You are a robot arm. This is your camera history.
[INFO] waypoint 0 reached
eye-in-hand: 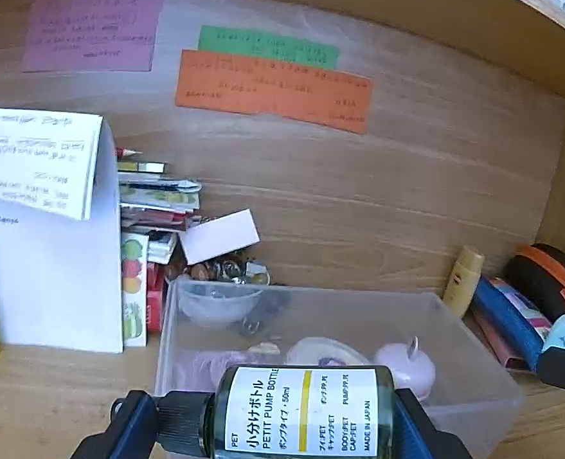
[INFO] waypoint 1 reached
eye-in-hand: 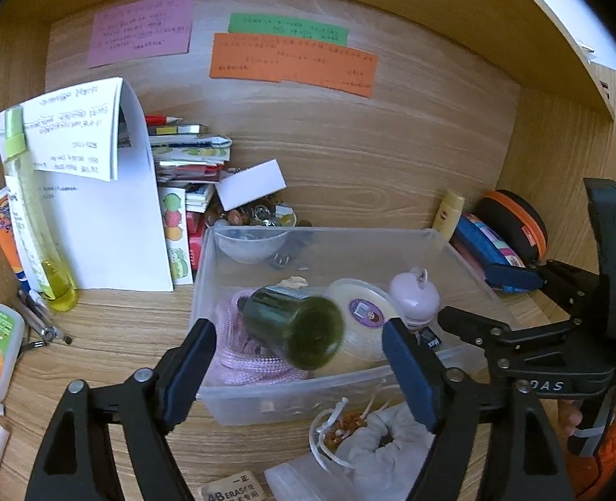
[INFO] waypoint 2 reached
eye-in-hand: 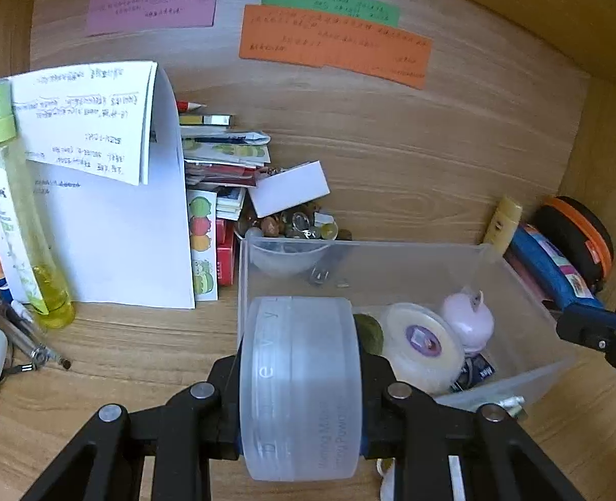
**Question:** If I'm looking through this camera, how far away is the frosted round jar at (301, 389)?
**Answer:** About 2.9 in

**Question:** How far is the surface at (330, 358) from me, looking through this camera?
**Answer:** About 3.1 in

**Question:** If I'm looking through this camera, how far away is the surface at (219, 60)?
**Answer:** About 10.5 in

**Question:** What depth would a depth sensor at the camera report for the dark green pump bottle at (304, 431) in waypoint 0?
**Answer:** About 3.6 in

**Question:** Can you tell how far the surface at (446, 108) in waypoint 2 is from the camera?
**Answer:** About 12.9 in

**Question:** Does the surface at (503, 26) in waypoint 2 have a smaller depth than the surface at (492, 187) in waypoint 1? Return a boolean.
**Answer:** True

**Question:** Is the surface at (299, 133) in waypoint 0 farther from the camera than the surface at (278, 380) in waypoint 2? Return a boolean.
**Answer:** True

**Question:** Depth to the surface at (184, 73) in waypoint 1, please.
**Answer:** About 9.2 in

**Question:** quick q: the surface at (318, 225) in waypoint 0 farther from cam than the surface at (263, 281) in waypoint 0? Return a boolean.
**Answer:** True

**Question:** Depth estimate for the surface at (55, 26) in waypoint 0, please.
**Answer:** About 13.0 in

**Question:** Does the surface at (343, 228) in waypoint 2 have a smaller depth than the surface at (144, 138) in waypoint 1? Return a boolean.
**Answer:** False

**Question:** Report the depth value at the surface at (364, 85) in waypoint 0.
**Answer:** About 16.4 in

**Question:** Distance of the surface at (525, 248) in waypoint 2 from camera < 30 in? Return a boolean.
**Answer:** True

